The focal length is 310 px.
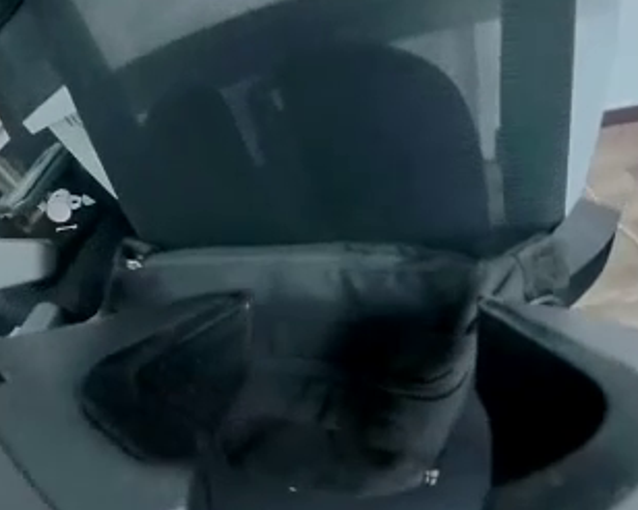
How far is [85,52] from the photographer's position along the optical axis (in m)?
0.243

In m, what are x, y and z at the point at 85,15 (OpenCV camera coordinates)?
(-0.255, -0.222, 0.224)

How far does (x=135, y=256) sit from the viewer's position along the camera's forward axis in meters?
0.199

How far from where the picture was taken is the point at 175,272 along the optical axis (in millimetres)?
198

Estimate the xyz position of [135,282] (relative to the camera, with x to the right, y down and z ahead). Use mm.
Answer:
(-117, 23, 197)

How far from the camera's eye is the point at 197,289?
19.6 centimetres

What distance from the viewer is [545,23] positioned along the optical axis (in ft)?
0.394

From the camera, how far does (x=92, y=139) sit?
285 millimetres

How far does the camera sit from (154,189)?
290mm

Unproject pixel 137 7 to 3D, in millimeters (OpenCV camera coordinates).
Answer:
(-173, -204, 203)

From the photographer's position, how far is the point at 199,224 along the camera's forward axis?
29.4cm

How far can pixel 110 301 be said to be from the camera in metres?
0.194
